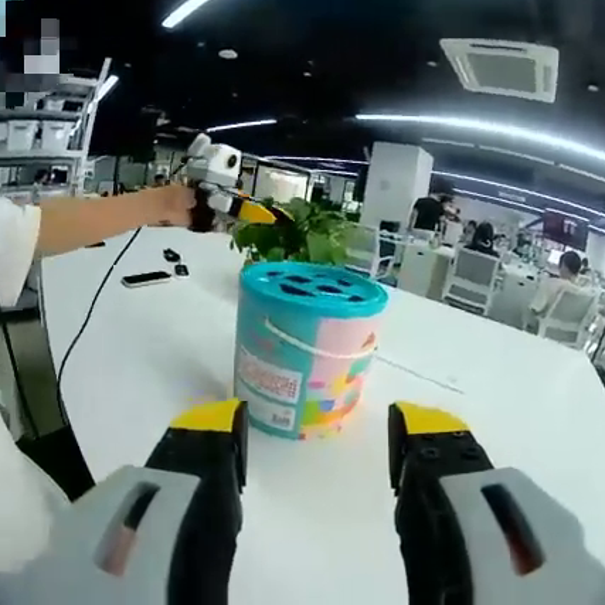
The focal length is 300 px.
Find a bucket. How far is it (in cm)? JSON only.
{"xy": [309, 318], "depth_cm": 31.5}
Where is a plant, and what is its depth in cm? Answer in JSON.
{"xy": [309, 237], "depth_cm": 76.8}
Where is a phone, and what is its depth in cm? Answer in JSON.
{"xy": [152, 278], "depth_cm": 85.5}
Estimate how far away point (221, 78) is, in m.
3.465
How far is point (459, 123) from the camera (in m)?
3.302
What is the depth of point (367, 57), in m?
2.483
